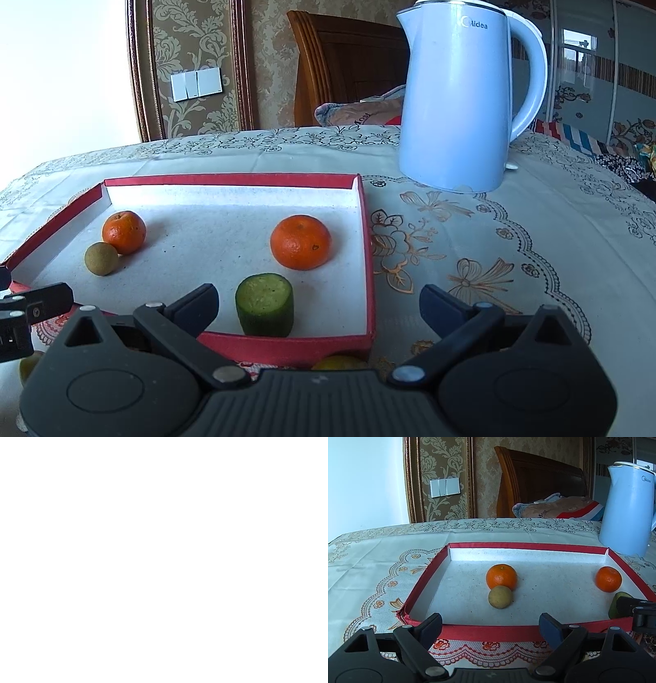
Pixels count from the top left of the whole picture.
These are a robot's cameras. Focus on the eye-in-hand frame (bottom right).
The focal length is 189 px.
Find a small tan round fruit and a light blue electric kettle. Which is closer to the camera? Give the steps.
Small tan round fruit: at (500, 597), depth ~ 22.1 cm
Light blue electric kettle: at (630, 509), depth ~ 34.3 cm
Compare the depths: 22.1 < 34.3
Closer to the camera: small tan round fruit
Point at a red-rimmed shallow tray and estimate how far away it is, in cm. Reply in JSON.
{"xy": [483, 632], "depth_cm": 17.4}
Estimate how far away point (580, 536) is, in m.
0.48
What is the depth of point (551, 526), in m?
0.56
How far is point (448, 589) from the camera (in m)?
0.27
